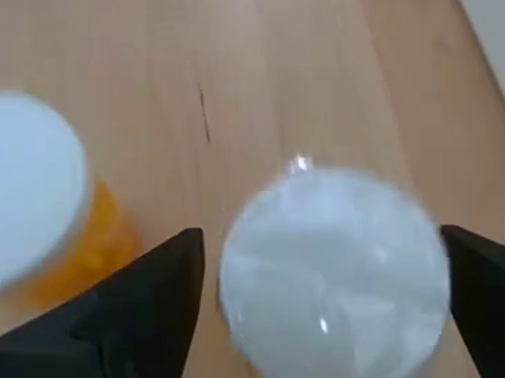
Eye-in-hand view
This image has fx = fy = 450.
- the white-capped bottle located at x=337, y=286 camera distance: 8.7 centimetres
